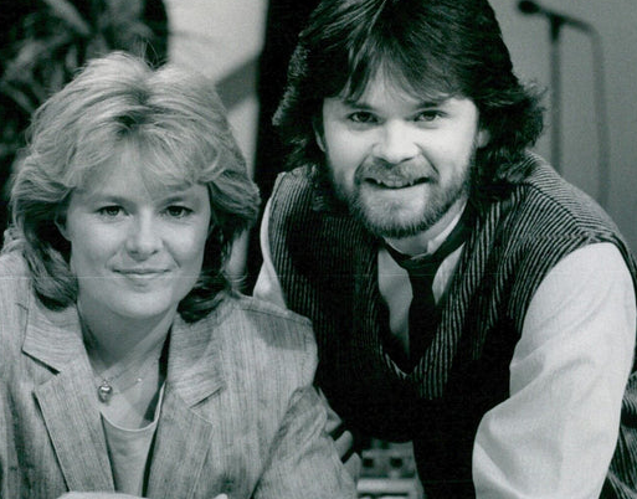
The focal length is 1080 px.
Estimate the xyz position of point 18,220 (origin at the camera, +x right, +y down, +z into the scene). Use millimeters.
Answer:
(-701, -68, 2487)

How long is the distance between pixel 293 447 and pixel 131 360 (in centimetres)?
42

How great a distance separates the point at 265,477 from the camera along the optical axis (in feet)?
8.00

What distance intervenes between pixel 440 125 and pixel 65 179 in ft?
2.78

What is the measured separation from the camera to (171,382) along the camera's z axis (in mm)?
2418

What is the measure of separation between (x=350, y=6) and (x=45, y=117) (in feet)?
2.45

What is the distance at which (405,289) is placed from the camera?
2.51 metres

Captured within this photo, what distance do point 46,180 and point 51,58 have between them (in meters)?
0.30

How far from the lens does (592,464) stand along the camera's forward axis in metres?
2.39

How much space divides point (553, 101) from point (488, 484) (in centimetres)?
89

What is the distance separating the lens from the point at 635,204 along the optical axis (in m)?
2.56

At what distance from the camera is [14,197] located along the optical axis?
2.50 metres

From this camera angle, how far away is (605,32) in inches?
100

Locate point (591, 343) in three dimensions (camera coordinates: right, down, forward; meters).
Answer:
(0.58, 0.20, 2.34)

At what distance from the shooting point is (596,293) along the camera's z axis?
7.70ft

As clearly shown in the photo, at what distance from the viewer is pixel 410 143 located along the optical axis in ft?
7.96

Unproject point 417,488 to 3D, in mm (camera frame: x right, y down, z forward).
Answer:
(238, 574, 2592)

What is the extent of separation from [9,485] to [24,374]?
0.26 metres
